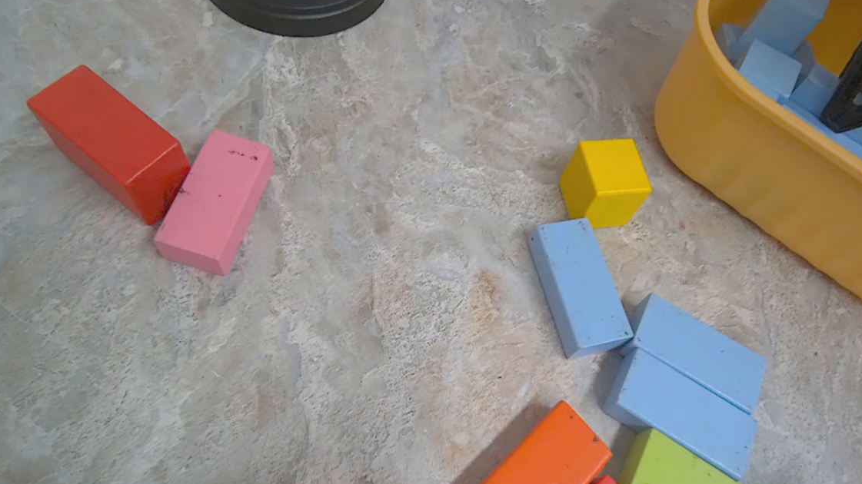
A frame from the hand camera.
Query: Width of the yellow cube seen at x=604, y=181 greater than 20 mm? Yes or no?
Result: Yes.
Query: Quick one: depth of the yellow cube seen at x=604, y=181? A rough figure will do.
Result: 24 cm.
